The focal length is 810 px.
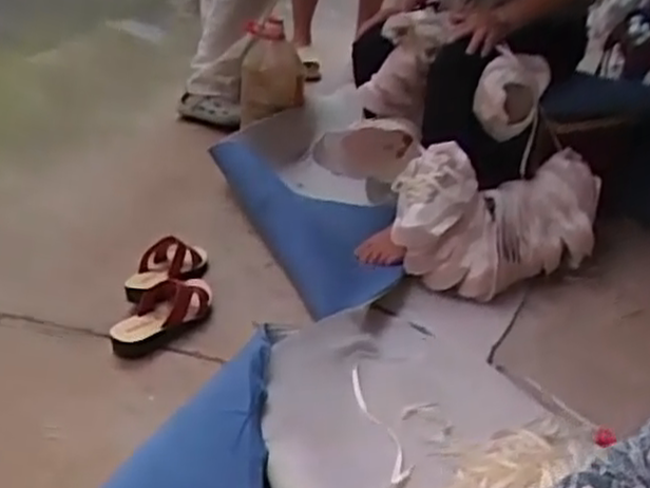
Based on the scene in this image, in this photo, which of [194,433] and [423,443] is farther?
[423,443]

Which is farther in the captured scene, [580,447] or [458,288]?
[458,288]

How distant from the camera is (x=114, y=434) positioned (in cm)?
117.6

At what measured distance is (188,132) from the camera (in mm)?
2440

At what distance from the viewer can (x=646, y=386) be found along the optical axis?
148.3 centimetres

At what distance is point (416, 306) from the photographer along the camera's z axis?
150.0 cm

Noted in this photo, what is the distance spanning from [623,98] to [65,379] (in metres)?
1.249

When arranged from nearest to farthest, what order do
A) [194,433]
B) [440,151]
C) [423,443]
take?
[194,433]
[423,443]
[440,151]

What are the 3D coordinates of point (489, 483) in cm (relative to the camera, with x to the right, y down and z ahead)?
(21.5, 31.3, 106.9)

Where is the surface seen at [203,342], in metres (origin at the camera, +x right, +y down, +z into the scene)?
(-0.210, 0.170, 1.393)

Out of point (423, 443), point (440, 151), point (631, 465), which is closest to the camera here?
point (631, 465)

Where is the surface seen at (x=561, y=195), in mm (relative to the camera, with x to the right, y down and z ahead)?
(484, -98, 1672)

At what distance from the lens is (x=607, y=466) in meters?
0.406

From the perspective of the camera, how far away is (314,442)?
1.107 m

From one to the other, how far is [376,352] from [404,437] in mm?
217

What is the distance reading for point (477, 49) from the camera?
1629 millimetres

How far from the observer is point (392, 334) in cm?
142.1

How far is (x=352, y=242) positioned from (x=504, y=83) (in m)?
0.476

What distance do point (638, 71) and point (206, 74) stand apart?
4.126 feet

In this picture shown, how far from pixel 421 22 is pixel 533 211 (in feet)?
1.502

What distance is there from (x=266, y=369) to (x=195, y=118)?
145.0 cm

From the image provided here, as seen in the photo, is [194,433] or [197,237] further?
[197,237]

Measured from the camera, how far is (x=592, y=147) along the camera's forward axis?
166.1 cm
